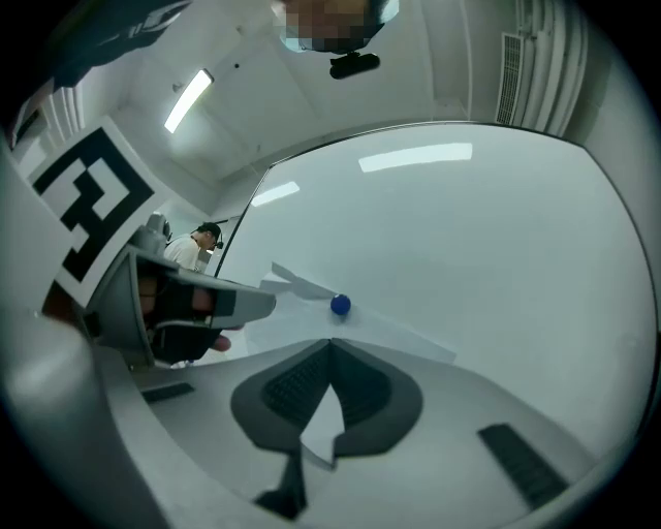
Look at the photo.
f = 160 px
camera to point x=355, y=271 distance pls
0.225 metres.

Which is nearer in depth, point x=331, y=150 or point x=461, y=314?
Point x=461, y=314.

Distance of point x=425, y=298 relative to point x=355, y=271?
0.100 metres.

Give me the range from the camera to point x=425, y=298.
0.171 metres.

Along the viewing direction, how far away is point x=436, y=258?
0.182 metres.

